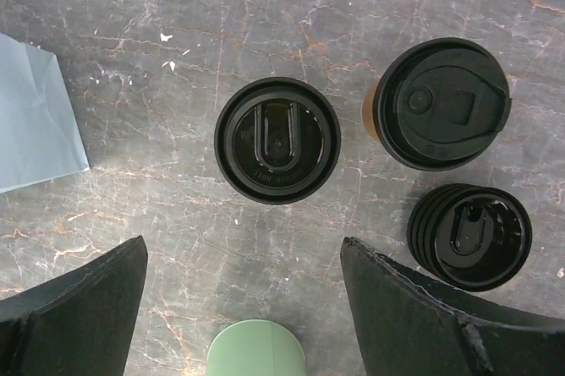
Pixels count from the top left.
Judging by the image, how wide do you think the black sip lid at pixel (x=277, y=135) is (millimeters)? Approx. 87 mm.
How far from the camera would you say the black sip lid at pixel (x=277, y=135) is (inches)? Approx. 9.7 in.
